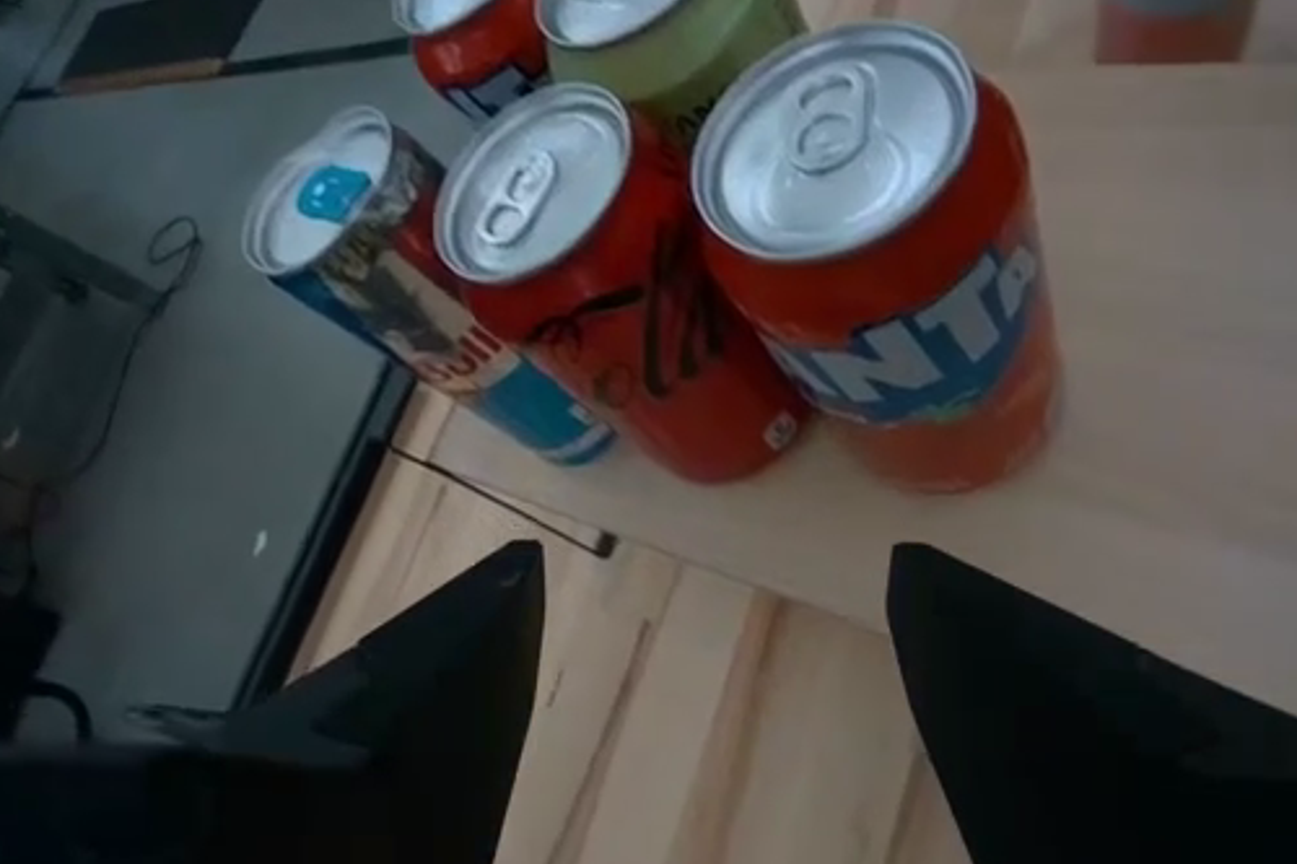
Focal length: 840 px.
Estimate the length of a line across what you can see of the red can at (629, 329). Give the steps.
Physical size ≈ 12.3 cm
Edge pixels: (507, 112), (714, 480)
Apparent size = √((714 − 507)² + (480 − 112)²) = 422 px
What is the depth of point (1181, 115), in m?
0.250
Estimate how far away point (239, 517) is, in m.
1.767
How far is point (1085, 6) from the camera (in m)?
0.446
